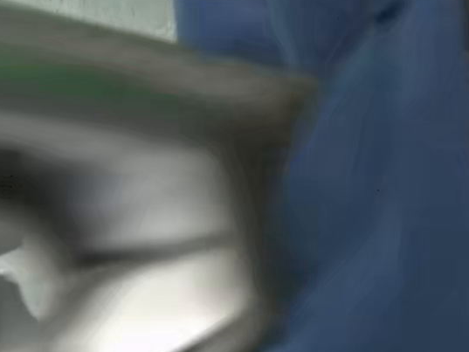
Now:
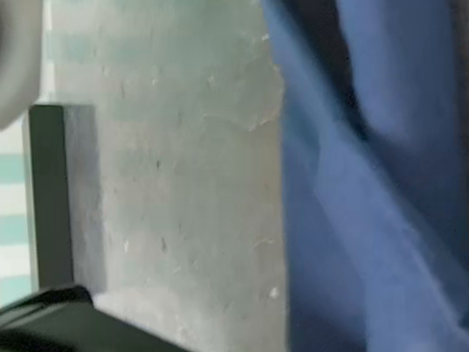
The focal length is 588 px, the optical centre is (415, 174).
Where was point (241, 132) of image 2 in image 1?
out of view
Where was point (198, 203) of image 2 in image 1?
[110, 8]
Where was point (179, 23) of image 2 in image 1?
out of view
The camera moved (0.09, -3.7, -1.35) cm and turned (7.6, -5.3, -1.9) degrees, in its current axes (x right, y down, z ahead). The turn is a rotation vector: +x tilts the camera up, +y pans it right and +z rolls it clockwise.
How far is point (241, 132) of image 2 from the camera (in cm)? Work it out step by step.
Match in image 1: out of view, so can't triangulate
Estimated depth: about 17.9 cm
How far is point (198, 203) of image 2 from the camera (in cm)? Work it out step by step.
Match in image 1: (110, 8)
Lens distortion: small, but non-square pixels can throw off triangulation
Estimated depth: about 21.5 cm
